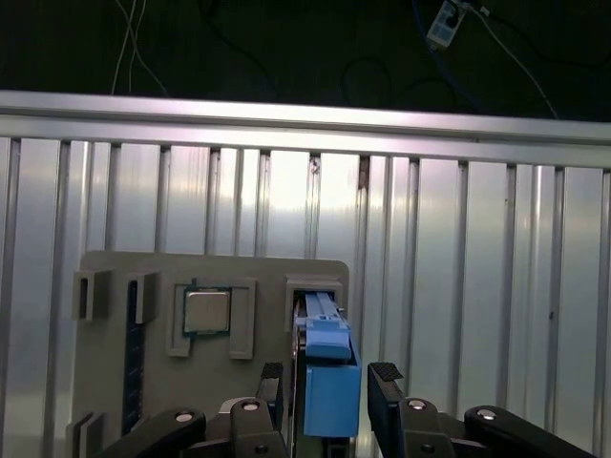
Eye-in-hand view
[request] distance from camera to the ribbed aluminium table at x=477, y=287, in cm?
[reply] It's about 30.5 centimeters away.
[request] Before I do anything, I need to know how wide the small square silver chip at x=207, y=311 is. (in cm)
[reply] It's about 3.2 centimeters across.
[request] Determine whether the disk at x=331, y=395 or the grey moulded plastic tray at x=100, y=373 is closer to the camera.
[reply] The disk.
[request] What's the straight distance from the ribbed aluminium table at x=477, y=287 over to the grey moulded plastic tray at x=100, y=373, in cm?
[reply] 30.5 centimeters
